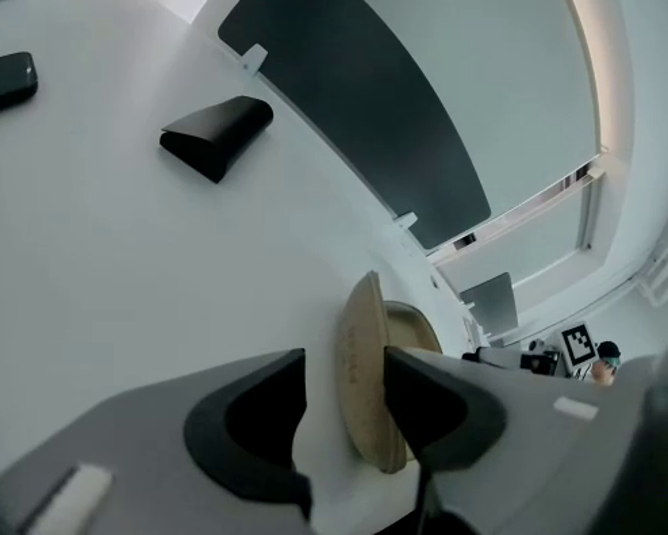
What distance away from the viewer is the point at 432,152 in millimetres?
392

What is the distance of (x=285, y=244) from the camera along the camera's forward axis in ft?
0.63

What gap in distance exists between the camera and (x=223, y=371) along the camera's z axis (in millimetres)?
70

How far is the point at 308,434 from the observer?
12.2 centimetres

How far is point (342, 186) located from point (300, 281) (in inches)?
9.97

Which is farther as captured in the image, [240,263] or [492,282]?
[492,282]

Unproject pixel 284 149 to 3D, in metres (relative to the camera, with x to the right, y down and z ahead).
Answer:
(-0.074, -0.170, 0.267)

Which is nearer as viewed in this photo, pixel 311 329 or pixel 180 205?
pixel 180 205

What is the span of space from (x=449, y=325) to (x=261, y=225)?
1.906ft

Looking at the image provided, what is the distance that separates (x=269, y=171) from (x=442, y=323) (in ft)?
1.72

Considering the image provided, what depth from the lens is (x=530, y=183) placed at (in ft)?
1.82

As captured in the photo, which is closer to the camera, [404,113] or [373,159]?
[404,113]

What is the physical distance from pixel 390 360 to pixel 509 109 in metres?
0.77

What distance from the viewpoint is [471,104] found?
15.96 inches

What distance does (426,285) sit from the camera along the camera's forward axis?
52.2 cm

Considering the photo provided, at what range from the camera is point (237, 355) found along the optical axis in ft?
0.38

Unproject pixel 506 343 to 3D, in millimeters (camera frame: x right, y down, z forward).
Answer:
(1700, 789, 1594)

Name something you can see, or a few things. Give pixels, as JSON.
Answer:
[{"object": "glasses case", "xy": [364, 363]}]
